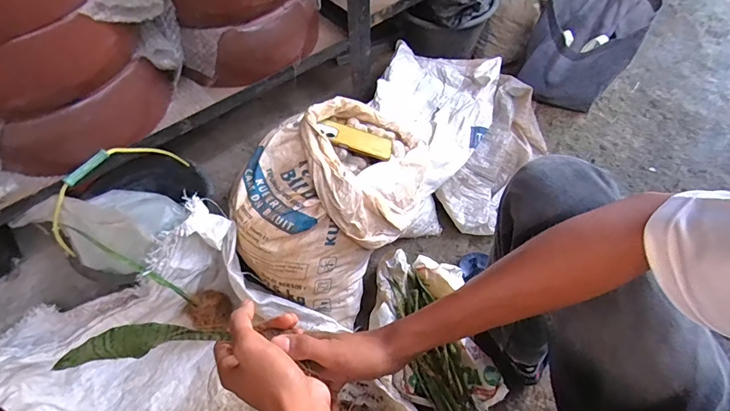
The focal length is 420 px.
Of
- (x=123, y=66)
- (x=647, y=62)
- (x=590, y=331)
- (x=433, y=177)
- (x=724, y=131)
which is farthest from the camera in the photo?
(x=647, y=62)

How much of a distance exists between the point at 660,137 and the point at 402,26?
0.741m

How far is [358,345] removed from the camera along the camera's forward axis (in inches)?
15.36

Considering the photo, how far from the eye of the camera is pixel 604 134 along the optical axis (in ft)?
3.611

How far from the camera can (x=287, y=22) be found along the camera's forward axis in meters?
0.782

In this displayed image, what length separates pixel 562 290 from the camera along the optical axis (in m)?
0.367

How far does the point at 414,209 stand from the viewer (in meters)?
0.884

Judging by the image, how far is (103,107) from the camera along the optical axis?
2.200 feet

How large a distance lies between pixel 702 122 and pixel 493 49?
57.8cm

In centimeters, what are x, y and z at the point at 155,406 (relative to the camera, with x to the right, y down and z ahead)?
(-39.2, 37.5, 78.1)

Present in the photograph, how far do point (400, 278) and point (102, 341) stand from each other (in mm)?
535

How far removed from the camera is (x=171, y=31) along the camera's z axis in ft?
2.325

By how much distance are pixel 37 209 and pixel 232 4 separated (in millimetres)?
454

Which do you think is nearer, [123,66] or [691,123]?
[123,66]

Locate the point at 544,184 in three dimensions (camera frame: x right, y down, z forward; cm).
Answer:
(18.8, -2.2, 43.7)

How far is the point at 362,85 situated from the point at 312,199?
0.376 m

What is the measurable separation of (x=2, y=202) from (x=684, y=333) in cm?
94.1

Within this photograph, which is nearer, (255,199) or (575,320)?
(575,320)

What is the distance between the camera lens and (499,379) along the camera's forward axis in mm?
758

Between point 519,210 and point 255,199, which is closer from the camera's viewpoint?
point 519,210

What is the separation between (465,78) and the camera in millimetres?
1093

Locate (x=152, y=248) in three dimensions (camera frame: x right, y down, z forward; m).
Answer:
(-0.355, 0.071, 0.697)

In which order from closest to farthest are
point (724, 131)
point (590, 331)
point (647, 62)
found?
1. point (590, 331)
2. point (724, 131)
3. point (647, 62)
